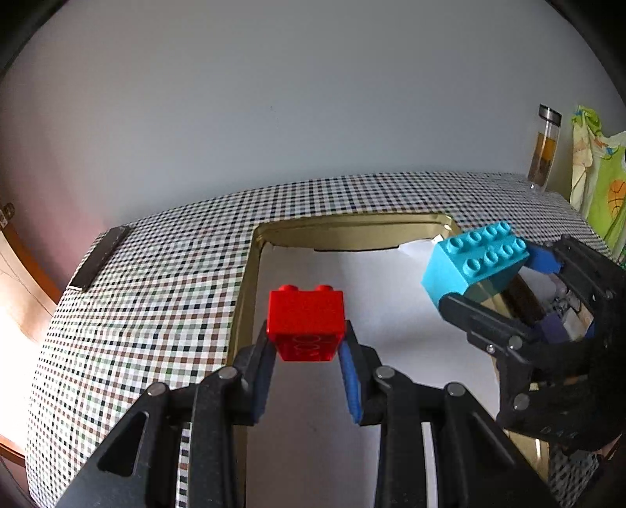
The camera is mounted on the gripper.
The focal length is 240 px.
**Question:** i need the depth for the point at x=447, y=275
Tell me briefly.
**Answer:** The depth of the point at x=447, y=275 is 108 mm.

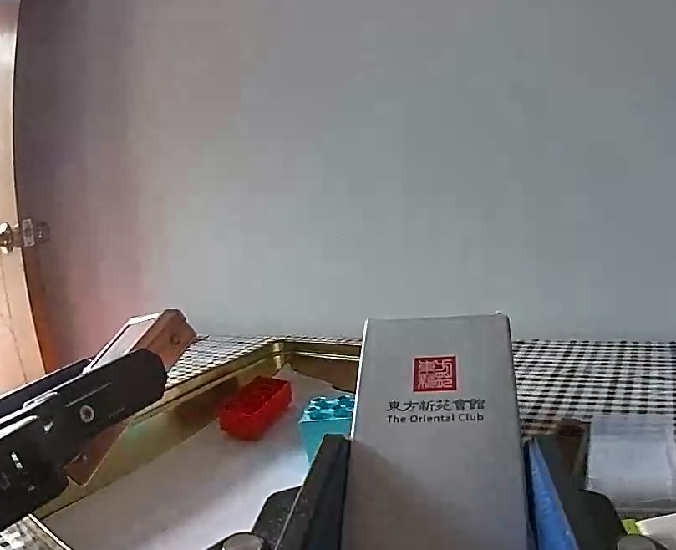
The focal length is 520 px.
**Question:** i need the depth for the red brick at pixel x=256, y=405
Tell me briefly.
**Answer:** The depth of the red brick at pixel x=256, y=405 is 366 mm.

